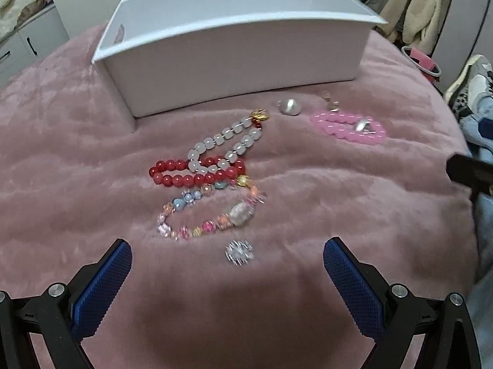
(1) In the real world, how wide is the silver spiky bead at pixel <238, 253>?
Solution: ~0.020 m.
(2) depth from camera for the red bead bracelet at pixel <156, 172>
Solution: ~0.213 m.
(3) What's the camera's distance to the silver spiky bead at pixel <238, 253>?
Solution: ~0.172 m.
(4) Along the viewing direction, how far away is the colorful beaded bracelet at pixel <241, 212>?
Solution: ~0.189 m.
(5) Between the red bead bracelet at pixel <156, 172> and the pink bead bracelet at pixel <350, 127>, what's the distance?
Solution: ~0.204 m.
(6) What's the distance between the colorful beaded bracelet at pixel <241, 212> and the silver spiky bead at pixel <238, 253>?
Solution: ~0.033 m.
